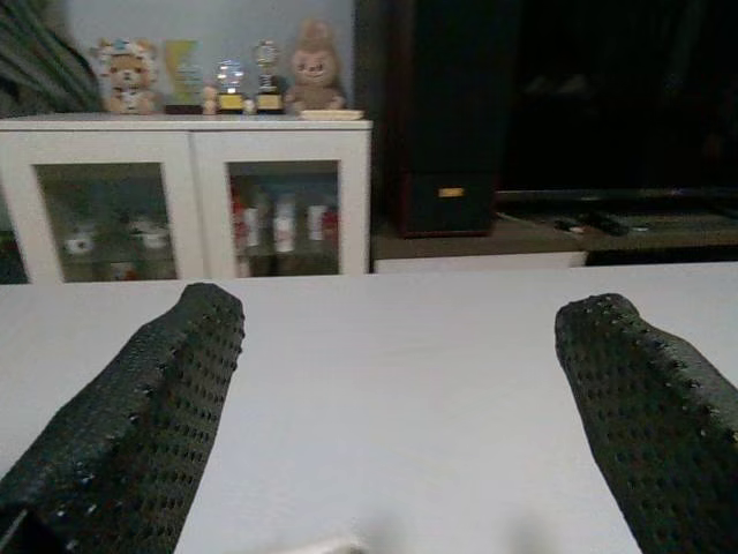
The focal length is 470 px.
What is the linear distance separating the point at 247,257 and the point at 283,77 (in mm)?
488

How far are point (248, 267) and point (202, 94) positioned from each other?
1.466 feet

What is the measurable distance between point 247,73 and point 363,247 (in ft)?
1.796

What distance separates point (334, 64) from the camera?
1.190m

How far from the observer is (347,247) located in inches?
41.74

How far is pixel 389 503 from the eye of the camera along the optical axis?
0.269 m

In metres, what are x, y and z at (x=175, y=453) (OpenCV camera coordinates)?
(-0.030, 0.028, 0.072)

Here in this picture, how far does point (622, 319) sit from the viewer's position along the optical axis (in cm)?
8.5

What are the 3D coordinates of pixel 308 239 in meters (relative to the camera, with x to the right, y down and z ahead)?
(-0.140, -0.075, 1.092)

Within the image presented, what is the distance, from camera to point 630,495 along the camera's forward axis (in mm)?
79

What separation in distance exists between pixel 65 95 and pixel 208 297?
130.4 centimetres

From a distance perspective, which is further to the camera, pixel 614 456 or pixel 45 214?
pixel 45 214

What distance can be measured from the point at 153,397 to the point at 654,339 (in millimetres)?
79

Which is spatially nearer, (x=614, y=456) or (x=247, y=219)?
(x=614, y=456)

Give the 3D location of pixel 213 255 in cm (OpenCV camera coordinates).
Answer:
(-33.5, -3.4, 101.0)

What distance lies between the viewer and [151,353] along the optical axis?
0.072 m

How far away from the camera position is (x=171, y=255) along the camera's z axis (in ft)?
3.394

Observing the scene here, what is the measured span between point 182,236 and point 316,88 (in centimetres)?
51.1

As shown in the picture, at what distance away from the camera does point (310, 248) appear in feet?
3.580

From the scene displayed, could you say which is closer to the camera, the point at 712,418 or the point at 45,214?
the point at 712,418

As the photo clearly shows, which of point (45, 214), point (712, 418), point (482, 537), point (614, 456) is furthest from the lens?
point (45, 214)

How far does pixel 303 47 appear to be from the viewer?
1162 mm

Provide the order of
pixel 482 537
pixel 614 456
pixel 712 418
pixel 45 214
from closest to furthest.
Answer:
pixel 712 418 → pixel 614 456 → pixel 482 537 → pixel 45 214
